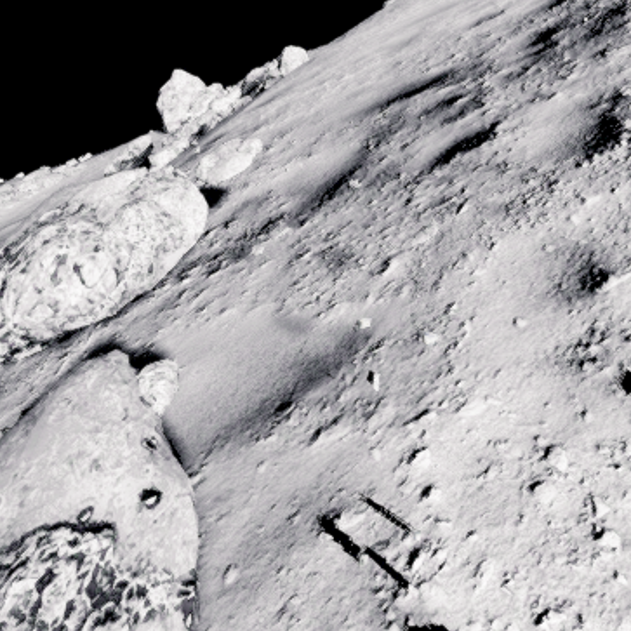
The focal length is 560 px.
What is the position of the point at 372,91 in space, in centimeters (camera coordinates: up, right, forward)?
(260, 67, 612)

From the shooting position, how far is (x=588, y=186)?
268cm

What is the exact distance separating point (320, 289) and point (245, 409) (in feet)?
2.92

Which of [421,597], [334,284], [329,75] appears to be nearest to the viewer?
[421,597]

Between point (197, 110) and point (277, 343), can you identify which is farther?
point (197, 110)

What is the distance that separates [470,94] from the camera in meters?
4.84

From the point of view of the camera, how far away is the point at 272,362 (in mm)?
2813

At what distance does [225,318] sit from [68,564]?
1860 millimetres

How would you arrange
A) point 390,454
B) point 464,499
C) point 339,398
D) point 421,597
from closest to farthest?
1. point 421,597
2. point 464,499
3. point 390,454
4. point 339,398

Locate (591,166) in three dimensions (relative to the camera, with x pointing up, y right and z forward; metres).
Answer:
(0.81, 1.49, 2.83)

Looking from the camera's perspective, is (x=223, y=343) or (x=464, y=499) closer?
(x=464, y=499)

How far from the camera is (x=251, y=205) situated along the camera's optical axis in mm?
4960

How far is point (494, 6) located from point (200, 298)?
6405mm

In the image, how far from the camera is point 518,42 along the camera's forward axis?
5456 millimetres

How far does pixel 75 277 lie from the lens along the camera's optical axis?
3.12 m

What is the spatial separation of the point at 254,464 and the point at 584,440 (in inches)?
47.5

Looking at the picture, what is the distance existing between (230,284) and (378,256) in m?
1.23

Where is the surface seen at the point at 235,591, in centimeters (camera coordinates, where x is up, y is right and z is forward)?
(-81, -23, 179)

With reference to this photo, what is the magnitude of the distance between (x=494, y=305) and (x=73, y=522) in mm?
1715

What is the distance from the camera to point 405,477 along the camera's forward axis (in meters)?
1.82

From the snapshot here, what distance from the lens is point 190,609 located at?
1662 millimetres

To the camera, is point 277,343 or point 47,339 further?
point 47,339

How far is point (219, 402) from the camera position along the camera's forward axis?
9.05ft
